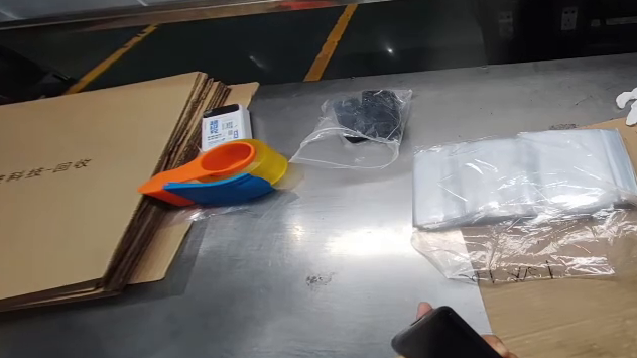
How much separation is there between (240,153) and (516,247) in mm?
459

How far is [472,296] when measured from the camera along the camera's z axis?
0.34 meters

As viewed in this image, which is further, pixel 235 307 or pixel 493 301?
pixel 235 307

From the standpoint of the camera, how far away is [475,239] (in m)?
0.37

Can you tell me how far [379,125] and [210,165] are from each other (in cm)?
26.7

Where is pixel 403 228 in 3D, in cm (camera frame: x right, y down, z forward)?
(10.0, 8.9, 44.3)

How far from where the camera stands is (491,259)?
0.34m

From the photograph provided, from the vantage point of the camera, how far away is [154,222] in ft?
2.19

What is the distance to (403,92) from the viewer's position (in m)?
0.62

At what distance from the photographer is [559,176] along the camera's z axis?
1.078ft

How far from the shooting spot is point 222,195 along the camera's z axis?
62.5 centimetres

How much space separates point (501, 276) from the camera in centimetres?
32.5

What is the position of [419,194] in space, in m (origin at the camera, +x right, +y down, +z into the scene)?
(0.123, 0.027, 0.446)

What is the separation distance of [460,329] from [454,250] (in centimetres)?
18.2

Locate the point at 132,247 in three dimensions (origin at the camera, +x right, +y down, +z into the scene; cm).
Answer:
(-23.1, 13.3, 64.6)

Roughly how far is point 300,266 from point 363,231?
96 mm

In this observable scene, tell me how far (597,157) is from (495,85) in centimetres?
29.3

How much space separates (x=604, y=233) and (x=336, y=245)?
357mm

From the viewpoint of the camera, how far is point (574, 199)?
30.2 centimetres
